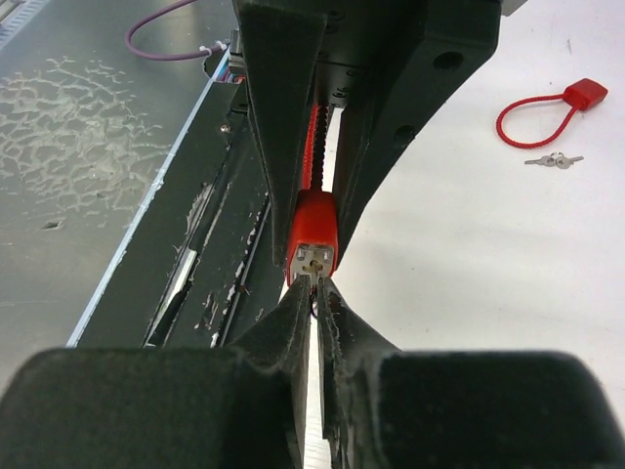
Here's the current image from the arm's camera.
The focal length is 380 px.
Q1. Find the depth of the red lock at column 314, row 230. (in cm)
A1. approx. 14.9cm

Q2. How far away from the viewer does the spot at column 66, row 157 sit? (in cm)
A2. approx. 44.1cm

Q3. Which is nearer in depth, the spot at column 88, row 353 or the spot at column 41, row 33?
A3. the spot at column 88, row 353

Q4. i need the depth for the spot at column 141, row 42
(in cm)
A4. approx. 54.8cm

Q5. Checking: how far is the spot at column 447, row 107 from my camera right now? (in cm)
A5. approx. 45.9cm

